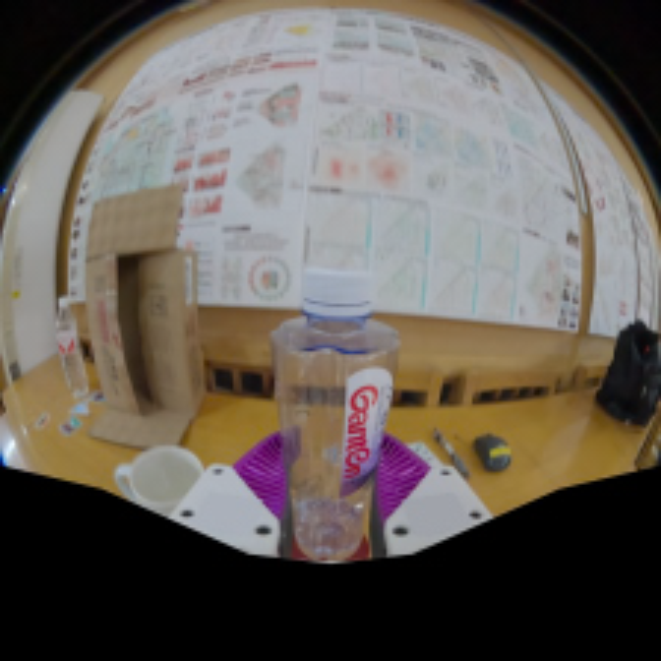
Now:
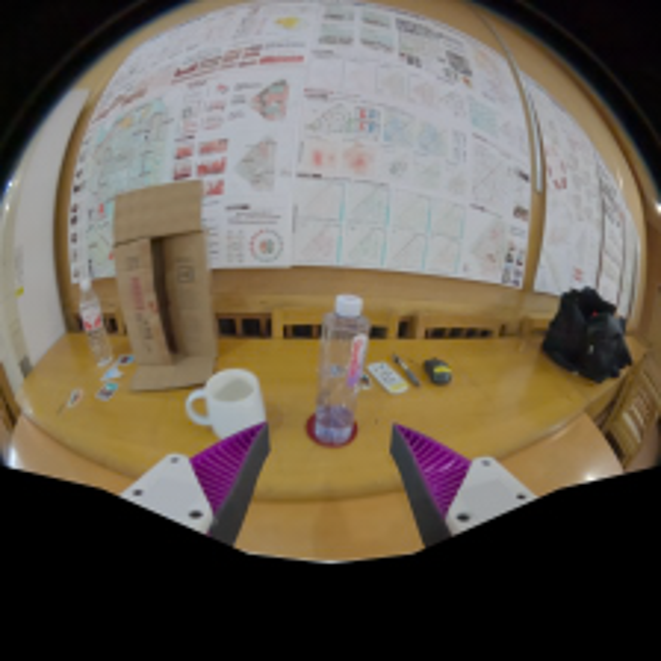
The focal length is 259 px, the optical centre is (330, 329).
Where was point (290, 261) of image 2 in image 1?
[299, 299]
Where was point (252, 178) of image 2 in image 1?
[255, 193]
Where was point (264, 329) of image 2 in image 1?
[266, 387]
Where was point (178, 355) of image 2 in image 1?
[151, 405]
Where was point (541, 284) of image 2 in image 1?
[595, 324]
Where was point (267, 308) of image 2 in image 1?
[270, 361]
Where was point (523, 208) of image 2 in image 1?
[574, 233]
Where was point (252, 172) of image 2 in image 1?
[255, 186]
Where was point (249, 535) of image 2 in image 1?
out of view
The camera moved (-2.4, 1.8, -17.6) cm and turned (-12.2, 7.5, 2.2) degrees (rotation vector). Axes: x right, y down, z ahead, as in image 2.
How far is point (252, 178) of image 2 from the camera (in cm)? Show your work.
In image 1: (255, 193)
Lens distortion: too large to triangulate
Depth by eye ≈ 53.9 cm
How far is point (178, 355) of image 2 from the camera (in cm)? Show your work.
In image 1: (151, 405)
Lens distortion: too large to triangulate
Depth by eye ≈ 55.5 cm
